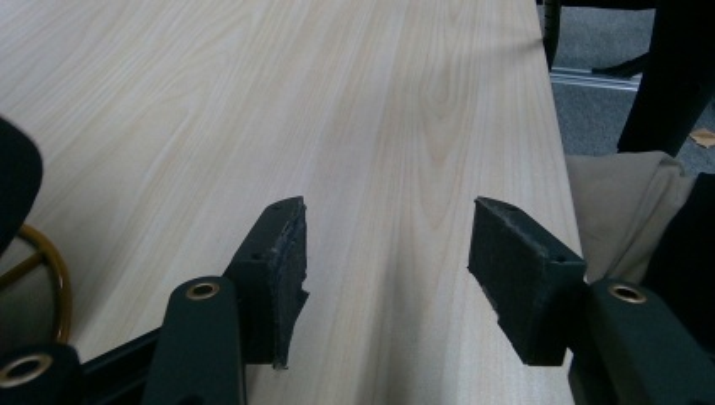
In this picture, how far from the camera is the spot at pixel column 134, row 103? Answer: 245mm
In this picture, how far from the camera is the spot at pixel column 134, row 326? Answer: 157mm
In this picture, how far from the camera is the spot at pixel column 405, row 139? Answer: 217mm
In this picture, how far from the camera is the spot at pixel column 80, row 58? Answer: 280mm
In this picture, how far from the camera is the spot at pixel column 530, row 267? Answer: 75mm
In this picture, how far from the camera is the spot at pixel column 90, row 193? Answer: 201mm
